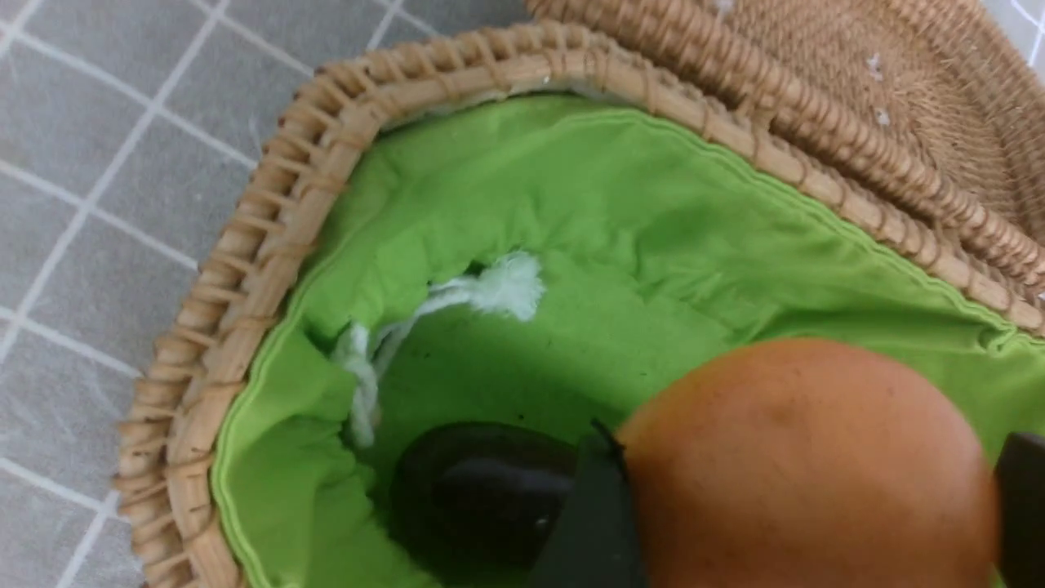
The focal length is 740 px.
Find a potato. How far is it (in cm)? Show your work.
Position in the image: (807, 465)
Opposite edges: (627, 463), (989, 463)
Size in the image = 989 - 627 = 362 px
Real size ≈ 5.2 cm
Depth = focal length × real size / size in the image = 740 × 5.2 / 362 = 10.6 cm
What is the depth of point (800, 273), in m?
0.218
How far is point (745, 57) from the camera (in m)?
0.195
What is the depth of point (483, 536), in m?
0.218
